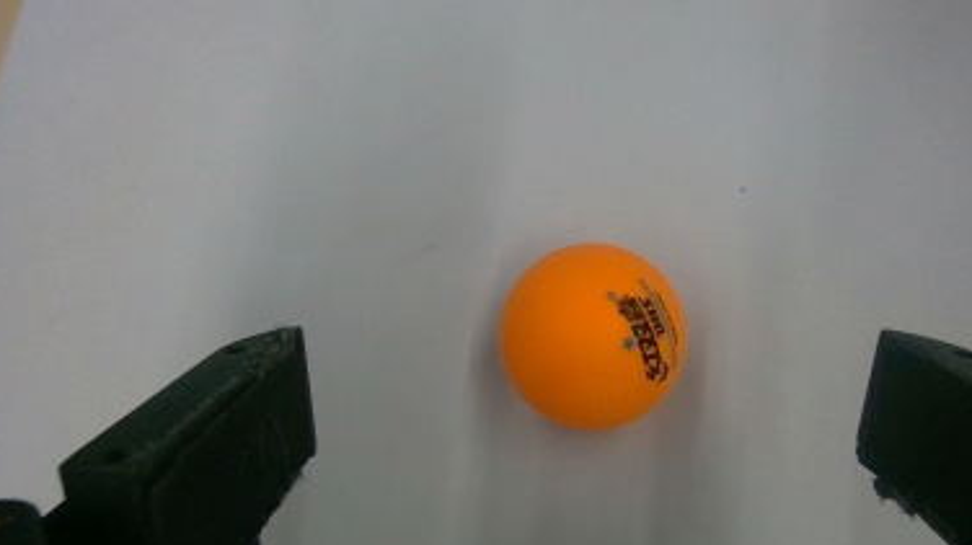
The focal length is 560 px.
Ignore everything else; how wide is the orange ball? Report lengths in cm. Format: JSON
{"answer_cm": 3.8}
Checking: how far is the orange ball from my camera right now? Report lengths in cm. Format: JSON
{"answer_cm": 10.6}
